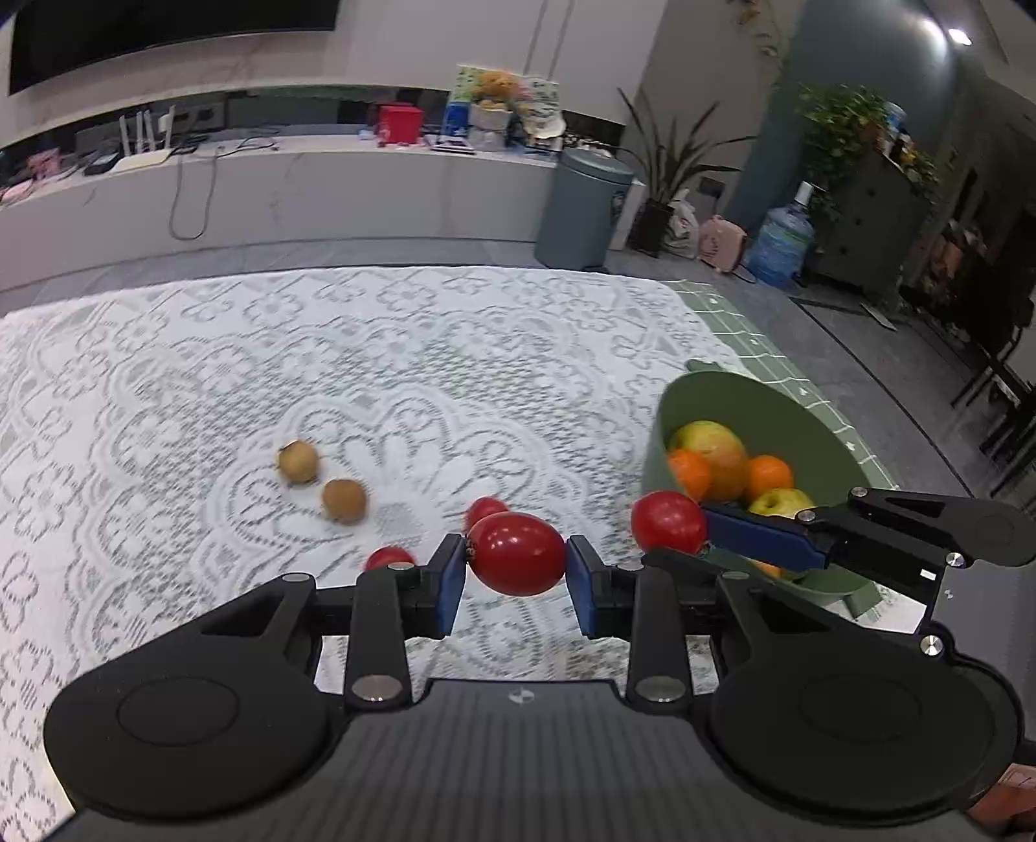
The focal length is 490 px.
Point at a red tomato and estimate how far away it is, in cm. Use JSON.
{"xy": [516, 554], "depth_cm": 14.2}
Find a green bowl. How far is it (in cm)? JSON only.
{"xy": [771, 425], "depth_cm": 36.1}
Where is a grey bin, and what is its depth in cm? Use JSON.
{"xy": [591, 182], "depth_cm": 133.5}
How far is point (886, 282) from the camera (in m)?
2.588
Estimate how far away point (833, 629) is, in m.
0.066
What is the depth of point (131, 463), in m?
0.256
